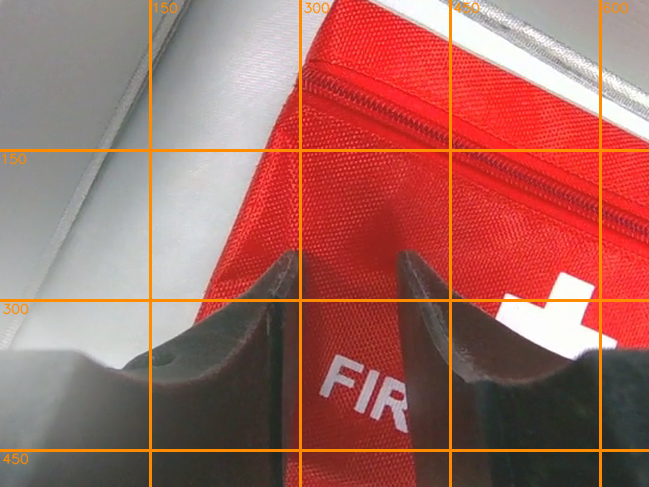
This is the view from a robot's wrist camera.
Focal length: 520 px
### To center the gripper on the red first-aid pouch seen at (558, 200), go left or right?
right

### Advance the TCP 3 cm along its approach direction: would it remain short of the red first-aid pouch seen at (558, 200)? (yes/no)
no

